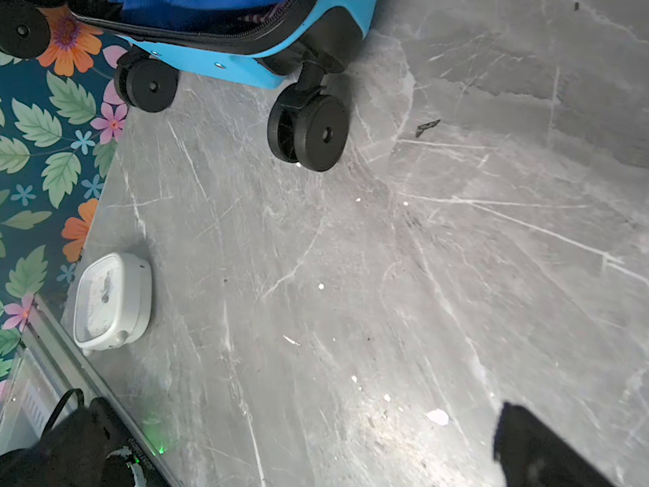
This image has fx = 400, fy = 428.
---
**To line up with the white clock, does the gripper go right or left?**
left

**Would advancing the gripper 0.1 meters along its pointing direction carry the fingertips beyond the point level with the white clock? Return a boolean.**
false

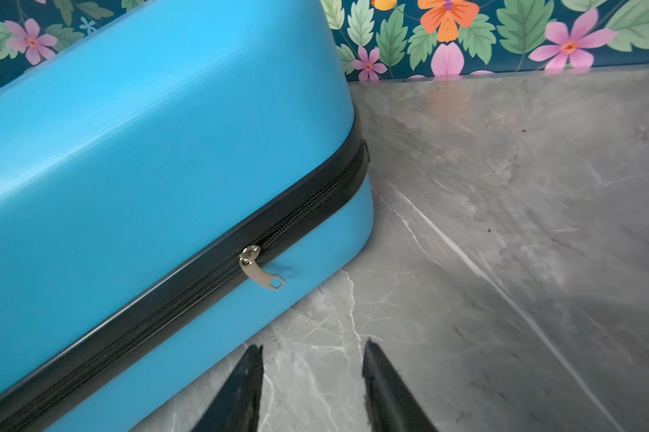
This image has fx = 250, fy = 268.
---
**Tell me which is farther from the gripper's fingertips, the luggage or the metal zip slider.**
luggage

